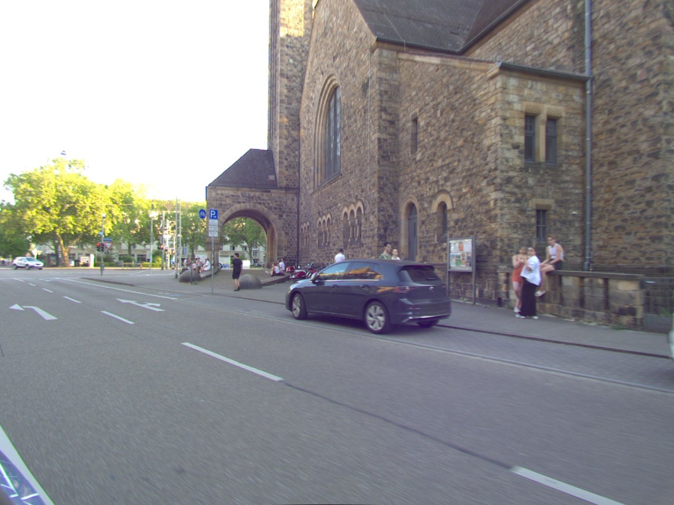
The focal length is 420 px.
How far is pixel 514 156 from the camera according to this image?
1240cm

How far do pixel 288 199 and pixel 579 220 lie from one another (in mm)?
23450

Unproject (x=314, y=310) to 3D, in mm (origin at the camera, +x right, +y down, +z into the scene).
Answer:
(-511, 1297, 9658)

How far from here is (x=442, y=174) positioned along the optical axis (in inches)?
595

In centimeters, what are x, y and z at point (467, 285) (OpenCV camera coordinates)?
(412, 103, 1339)

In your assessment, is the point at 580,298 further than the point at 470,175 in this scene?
No

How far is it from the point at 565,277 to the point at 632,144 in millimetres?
4858

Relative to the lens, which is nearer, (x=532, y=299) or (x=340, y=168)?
(x=532, y=299)

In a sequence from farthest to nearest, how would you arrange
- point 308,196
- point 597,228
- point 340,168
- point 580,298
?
point 308,196, point 340,168, point 597,228, point 580,298

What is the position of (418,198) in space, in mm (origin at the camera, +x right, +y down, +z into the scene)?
(3223, -2091, 16721)

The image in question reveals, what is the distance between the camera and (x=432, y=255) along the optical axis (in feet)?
51.4

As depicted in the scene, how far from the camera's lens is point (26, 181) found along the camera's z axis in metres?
72.7

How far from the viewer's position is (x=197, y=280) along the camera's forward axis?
2549cm

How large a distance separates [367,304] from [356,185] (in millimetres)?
13038

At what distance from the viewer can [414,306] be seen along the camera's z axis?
7824mm

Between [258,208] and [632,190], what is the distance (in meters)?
25.3

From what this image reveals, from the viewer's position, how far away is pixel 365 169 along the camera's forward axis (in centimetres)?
1977

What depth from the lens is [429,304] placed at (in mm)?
7991

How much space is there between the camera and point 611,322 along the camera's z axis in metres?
8.75

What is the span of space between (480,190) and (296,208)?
21.9 meters

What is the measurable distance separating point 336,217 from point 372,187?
532 cm

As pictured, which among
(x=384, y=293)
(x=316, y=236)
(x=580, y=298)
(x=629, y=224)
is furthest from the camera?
(x=316, y=236)

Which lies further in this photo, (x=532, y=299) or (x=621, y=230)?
(x=621, y=230)
